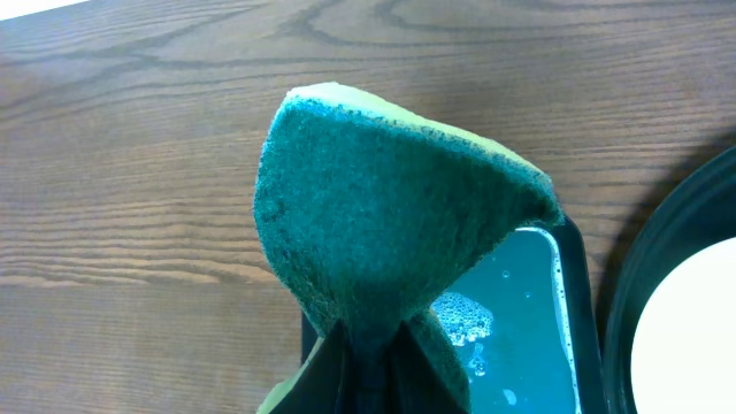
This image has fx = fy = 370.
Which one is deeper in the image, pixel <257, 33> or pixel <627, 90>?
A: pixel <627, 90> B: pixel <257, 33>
B
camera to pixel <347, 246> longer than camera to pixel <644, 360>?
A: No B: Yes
A
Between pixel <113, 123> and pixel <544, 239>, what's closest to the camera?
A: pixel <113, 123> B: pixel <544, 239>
B
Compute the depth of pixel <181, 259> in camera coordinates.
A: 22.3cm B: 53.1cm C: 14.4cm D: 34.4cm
D
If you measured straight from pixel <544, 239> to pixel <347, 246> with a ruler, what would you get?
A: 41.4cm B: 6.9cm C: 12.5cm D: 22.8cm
D
